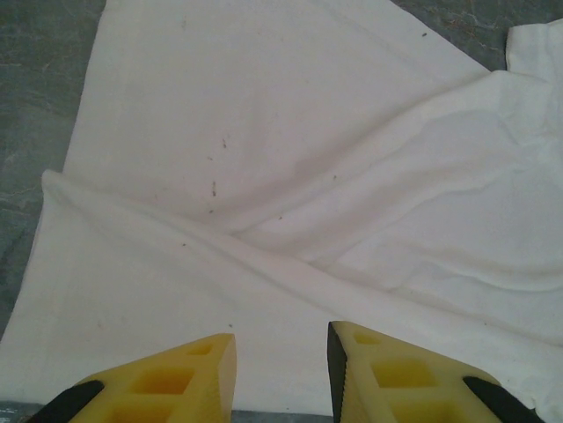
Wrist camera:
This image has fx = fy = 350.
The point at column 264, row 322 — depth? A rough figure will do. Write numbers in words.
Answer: Twenty-three centimetres
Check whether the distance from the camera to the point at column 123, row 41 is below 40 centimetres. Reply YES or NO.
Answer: YES
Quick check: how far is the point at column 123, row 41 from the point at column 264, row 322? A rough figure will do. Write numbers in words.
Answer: Nineteen centimetres
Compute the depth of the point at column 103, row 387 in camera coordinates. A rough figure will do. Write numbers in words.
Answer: Six centimetres
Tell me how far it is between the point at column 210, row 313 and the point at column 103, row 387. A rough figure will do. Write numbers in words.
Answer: Sixteen centimetres
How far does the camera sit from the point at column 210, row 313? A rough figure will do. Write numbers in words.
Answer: Twenty-two centimetres
